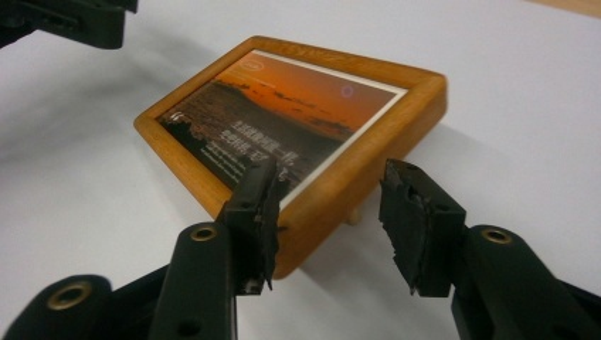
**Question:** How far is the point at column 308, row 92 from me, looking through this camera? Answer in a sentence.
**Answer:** The estimated depth of the point at column 308, row 92 from the camera is 177 millimeters.

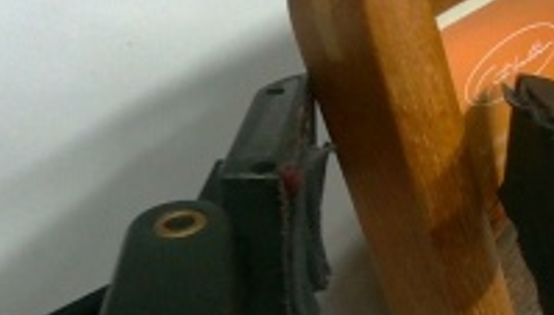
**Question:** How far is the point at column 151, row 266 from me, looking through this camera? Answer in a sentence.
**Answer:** The estimated depth of the point at column 151, row 266 from the camera is 67 millimeters.

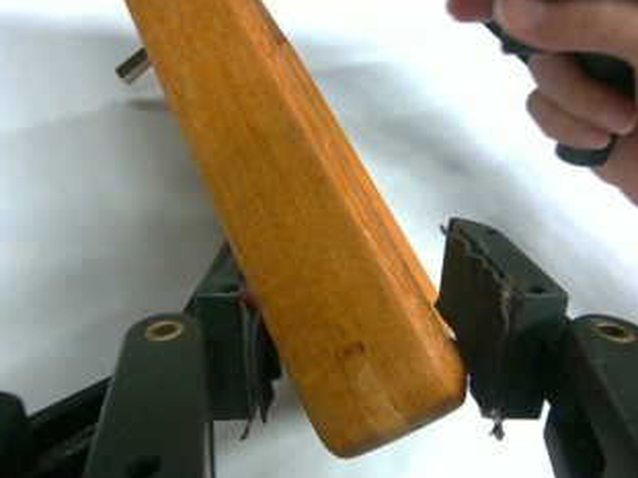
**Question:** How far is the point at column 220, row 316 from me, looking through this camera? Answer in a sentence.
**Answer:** The estimated depth of the point at column 220, row 316 from the camera is 75 millimeters.

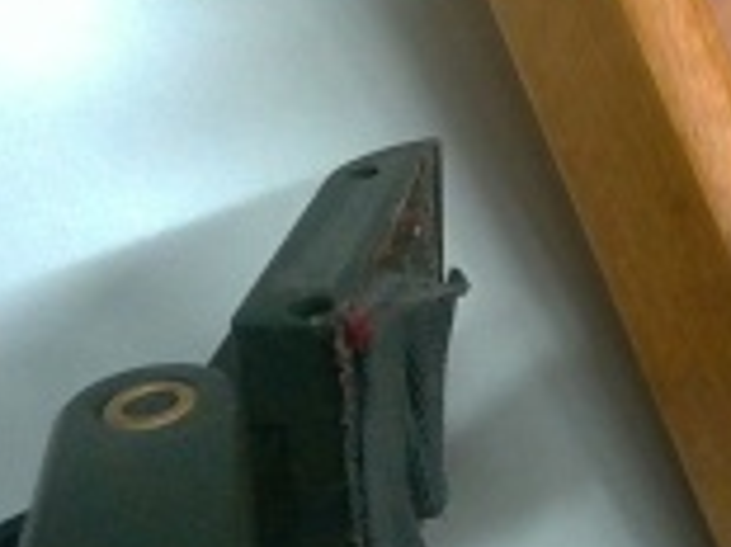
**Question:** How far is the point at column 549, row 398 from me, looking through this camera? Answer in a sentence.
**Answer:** The estimated depth of the point at column 549, row 398 from the camera is 135 millimeters.

